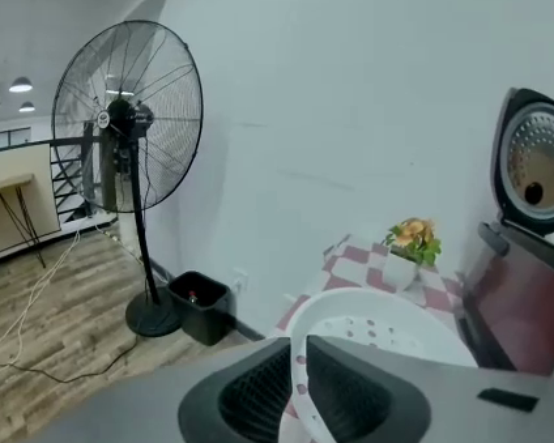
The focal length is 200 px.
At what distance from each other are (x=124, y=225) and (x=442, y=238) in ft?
8.814

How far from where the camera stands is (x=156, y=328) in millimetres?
928

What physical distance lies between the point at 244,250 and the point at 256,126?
50.7cm

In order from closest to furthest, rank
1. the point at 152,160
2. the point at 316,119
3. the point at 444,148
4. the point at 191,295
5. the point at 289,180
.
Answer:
the point at 444,148 → the point at 316,119 → the point at 289,180 → the point at 152,160 → the point at 191,295

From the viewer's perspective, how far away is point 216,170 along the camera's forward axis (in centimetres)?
86.5

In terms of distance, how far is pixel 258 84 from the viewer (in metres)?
0.683

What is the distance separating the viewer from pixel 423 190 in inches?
18.44

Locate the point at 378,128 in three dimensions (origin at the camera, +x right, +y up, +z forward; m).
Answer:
(0.285, 0.277, 0.508)

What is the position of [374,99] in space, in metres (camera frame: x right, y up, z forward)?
(0.273, 0.364, 0.496)

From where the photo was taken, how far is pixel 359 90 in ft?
1.675

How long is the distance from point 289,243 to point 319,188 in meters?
0.233

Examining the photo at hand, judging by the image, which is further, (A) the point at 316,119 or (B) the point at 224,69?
(B) the point at 224,69

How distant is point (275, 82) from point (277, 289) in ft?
2.641

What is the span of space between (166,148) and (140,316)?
3.107ft

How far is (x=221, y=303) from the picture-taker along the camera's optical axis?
882 mm

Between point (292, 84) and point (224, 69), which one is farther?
point (224, 69)

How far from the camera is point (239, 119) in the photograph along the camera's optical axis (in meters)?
0.755

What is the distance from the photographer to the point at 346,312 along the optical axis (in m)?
0.246

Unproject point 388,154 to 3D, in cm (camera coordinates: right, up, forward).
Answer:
(31.5, 19.9, 50.6)

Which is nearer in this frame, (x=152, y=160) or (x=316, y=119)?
(x=316, y=119)

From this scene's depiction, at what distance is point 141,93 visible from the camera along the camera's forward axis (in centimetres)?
72.4

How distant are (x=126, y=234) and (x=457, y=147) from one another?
8.672ft

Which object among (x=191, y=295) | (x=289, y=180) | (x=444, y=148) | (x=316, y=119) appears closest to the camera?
(x=444, y=148)
